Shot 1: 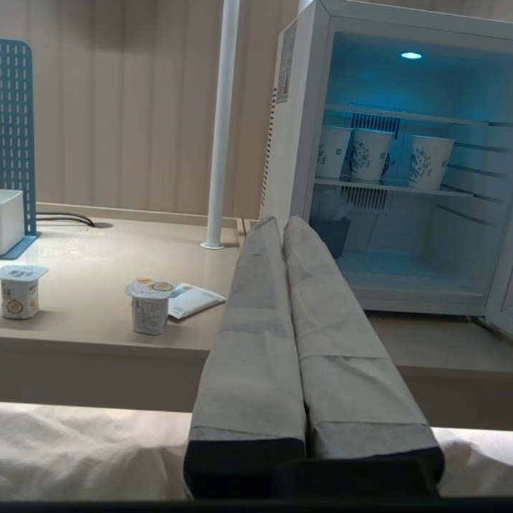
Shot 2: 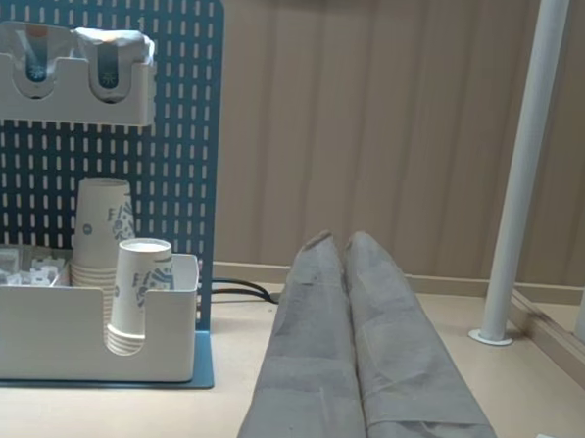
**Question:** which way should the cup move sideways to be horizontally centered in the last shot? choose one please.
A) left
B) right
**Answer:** B)

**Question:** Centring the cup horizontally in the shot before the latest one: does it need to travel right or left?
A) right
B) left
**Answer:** B)

